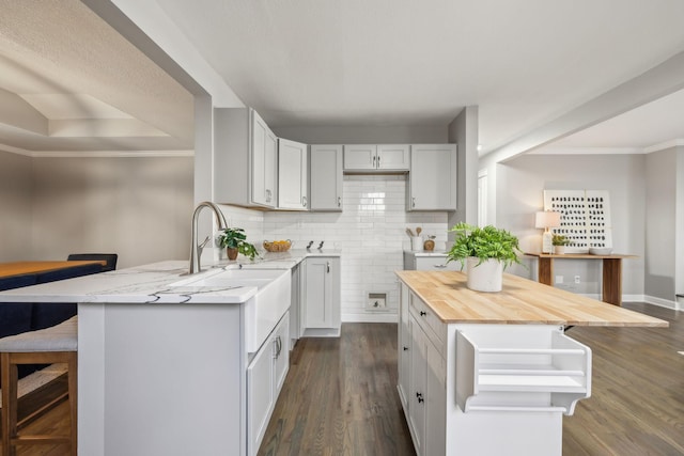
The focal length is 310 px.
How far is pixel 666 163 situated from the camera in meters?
4.95

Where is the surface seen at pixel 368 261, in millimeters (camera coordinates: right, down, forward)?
(358, 453, 4254)

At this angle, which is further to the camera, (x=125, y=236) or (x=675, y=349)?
(x=125, y=236)

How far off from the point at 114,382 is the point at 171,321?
0.34m

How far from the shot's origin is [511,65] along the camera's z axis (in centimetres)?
265

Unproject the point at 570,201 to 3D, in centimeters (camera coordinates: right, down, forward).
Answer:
(391, -46, 532)

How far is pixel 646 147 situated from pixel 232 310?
7005 millimetres

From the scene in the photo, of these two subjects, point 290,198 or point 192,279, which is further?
point 290,198

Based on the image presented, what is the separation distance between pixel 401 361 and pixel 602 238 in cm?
509

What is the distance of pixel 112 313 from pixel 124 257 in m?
4.71

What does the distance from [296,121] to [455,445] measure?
12.4 ft

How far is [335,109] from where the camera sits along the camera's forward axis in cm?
362

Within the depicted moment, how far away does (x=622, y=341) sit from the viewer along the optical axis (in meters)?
3.39

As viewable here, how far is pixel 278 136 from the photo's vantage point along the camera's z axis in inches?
171

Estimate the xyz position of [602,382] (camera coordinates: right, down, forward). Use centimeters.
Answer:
(209, 124, 249)

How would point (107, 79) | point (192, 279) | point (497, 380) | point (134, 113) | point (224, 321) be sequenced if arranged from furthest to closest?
point (134, 113) → point (107, 79) → point (192, 279) → point (224, 321) → point (497, 380)

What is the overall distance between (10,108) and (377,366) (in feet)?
16.6

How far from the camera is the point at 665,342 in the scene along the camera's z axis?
3.36 meters

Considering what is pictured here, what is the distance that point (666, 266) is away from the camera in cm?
489

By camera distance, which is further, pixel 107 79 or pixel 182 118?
pixel 182 118

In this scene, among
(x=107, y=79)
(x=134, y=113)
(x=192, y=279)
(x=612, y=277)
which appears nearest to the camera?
(x=192, y=279)

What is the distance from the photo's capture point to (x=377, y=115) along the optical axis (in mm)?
3805

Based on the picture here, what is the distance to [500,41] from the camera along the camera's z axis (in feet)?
7.53
